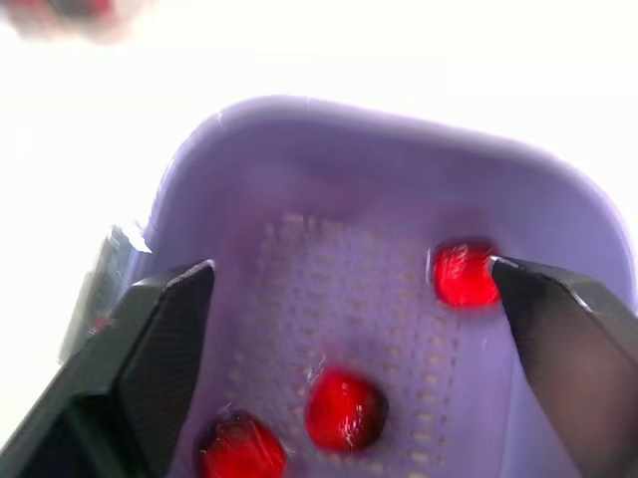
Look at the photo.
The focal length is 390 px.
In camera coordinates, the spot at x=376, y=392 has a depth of sixteen centimetres.
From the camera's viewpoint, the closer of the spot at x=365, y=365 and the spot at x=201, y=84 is the spot at x=365, y=365.
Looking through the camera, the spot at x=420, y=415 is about sixteen centimetres away.
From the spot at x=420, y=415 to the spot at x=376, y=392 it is two centimetres.
